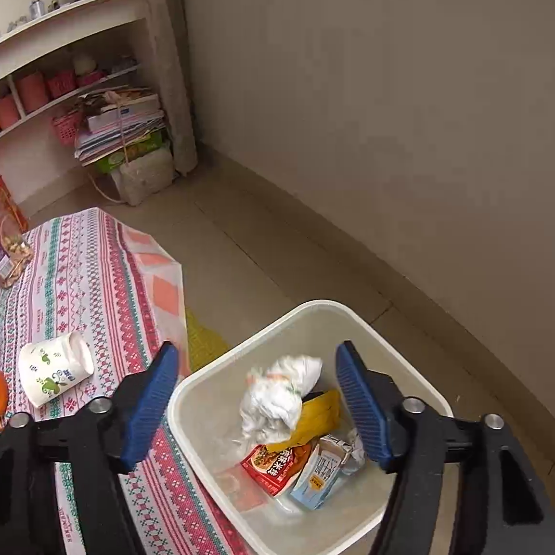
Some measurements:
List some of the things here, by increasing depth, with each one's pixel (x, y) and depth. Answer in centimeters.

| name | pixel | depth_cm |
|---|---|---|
| white paper cup | [47, 368] | 24.7 |
| crumpled white tissue | [356, 459] | 35.9 |
| blue drink carton | [325, 463] | 36.8 |
| red snack wrapper | [272, 471] | 38.7 |
| yellow wrapper | [319, 416] | 40.5 |
| pink plastic basket | [64, 82] | 75.8 |
| pink plastic basket | [83, 81] | 77.9 |
| stack of papers | [138, 116] | 83.2 |
| pink plastic basket | [66, 127] | 85.9 |

